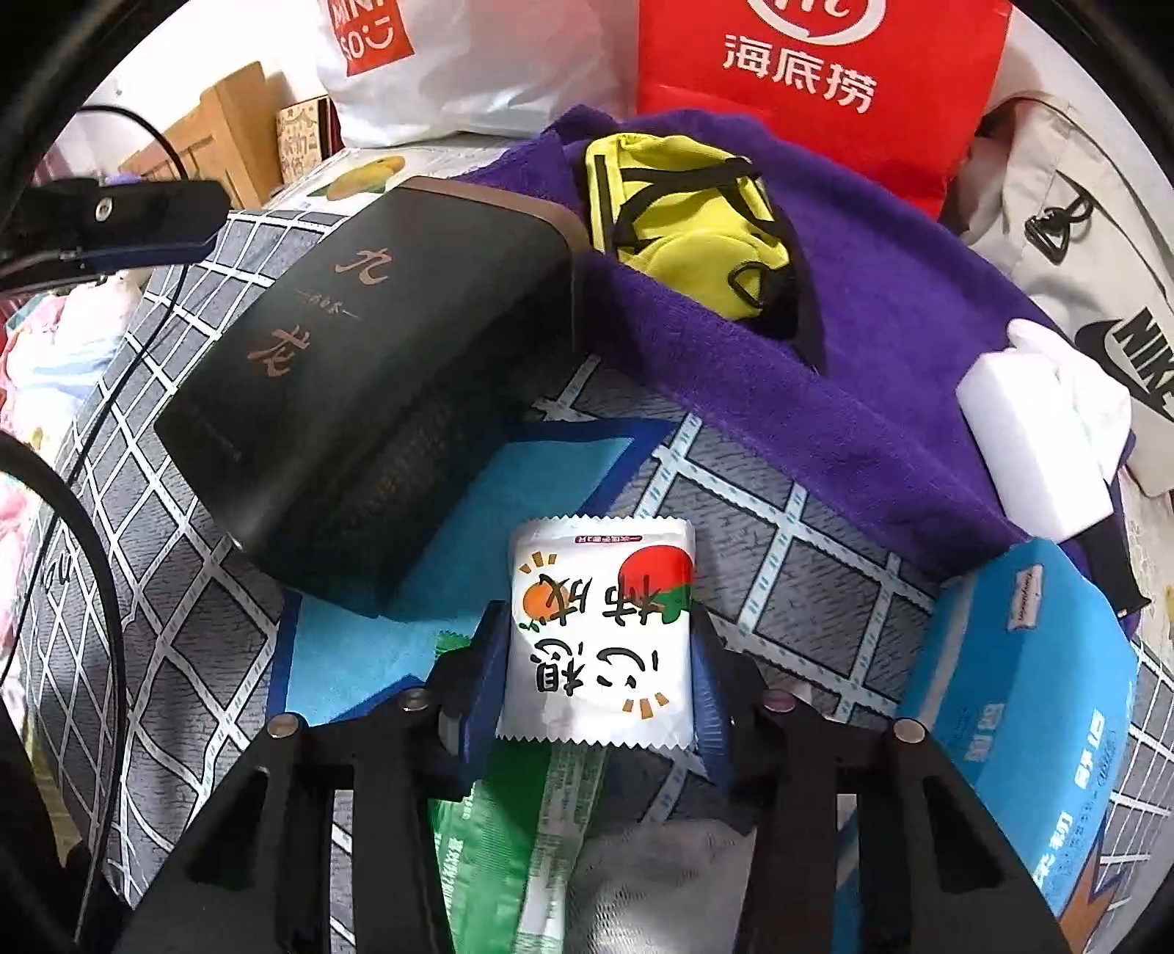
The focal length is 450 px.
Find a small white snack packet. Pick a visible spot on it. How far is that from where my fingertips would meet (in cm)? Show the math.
Where the fingertips would meet: pixel (600, 623), depth ~ 12.9 cm
Small white snack packet: pixel (601, 594), depth ~ 11.1 cm
Forward = object depth - fingertip depth = 11.1 - 12.9 = -1.8 cm
Right of the fingertips ~ 0.0 cm
Down from the fingertips ~ -1.3 cm
Total distance = sqrt(forward**2 + right**2 + down**2) = sqrt((-1.8)**2 + 0.0**2 + (-1.3)**2) = 2.2 cm
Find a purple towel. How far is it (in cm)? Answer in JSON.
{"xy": [874, 435], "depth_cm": 11.0}
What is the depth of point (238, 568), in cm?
12.6
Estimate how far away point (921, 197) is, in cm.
17.8
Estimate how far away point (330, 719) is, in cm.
11.0
